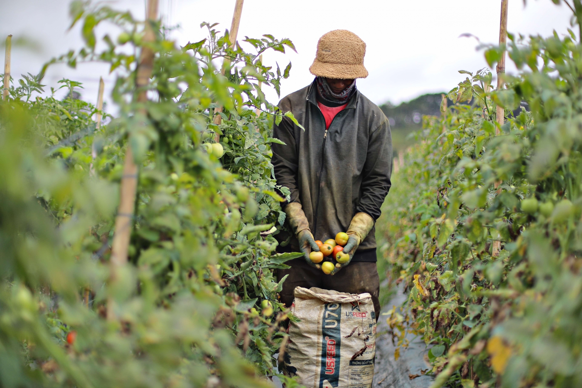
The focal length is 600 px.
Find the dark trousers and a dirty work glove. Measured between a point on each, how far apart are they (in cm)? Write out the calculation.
Dark trousers: pixel (335, 282), depth ≈ 255.6 cm
Dirty work glove: pixel (301, 231), depth ≈ 245.0 cm
Difference across the image ≈ 26.8 cm
Depth difference = 255.6 − 245.0 = 10.6 cm
Total distance = √(difference across the image² + depth difference²) = √(26.8² + 10.6²) = 28.8 cm
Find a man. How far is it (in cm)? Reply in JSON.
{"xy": [334, 169], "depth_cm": 254.8}
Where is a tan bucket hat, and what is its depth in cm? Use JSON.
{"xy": [340, 56], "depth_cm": 248.4}
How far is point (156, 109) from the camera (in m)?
1.365
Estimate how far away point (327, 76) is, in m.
2.453
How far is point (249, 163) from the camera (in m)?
2.234
